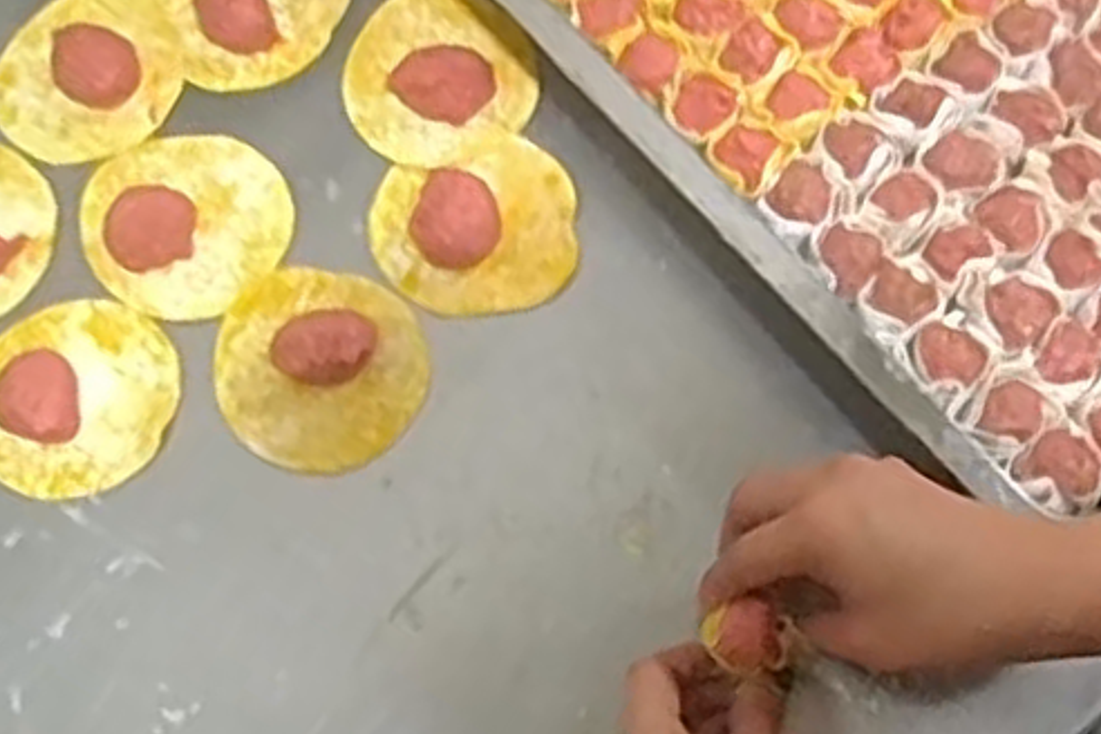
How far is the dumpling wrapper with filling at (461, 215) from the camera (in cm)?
56.2
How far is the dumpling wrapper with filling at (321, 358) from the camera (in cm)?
54.4
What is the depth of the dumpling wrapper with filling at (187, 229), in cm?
56.7
